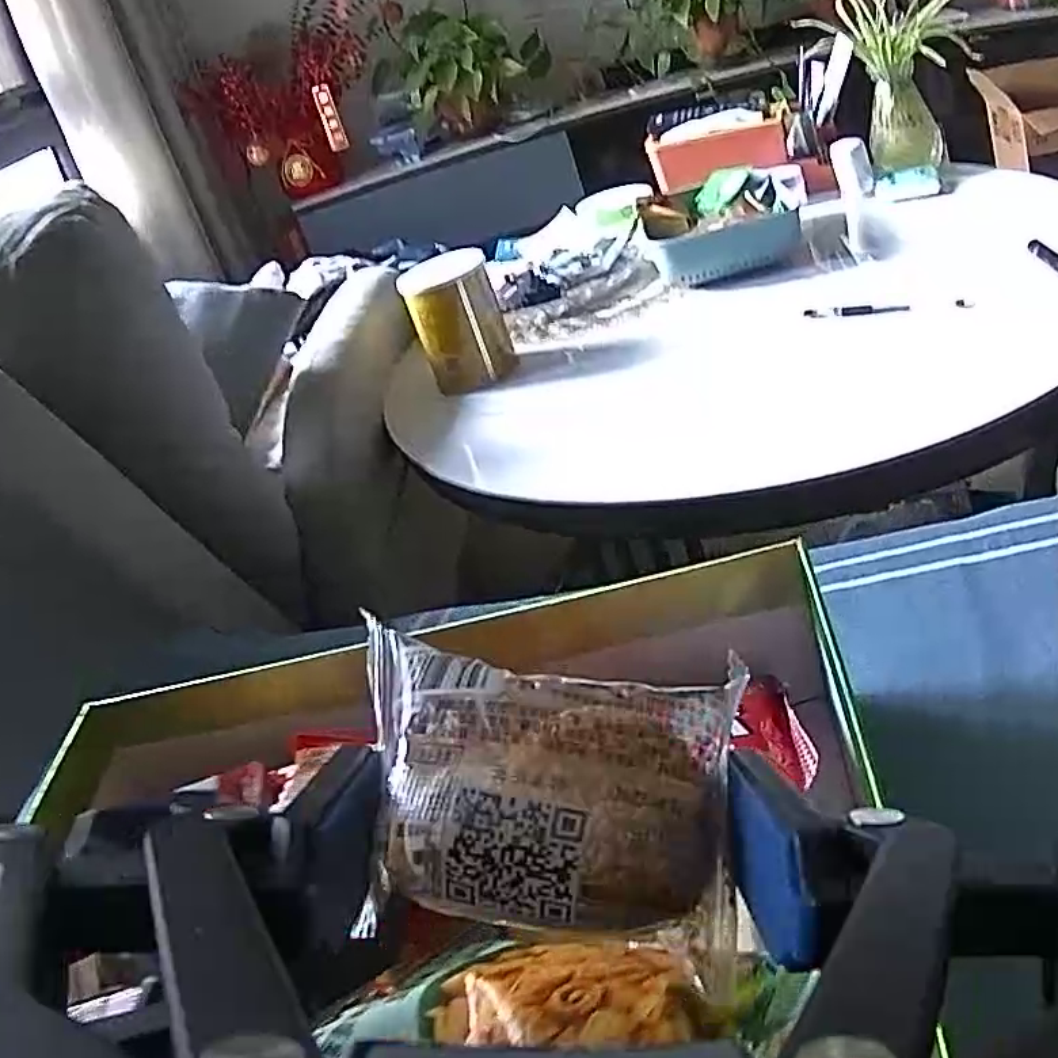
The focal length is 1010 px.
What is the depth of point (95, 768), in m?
0.348
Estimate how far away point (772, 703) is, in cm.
29.8
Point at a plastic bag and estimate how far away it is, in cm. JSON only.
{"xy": [541, 803], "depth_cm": 12.3}
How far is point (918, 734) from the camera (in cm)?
31.2
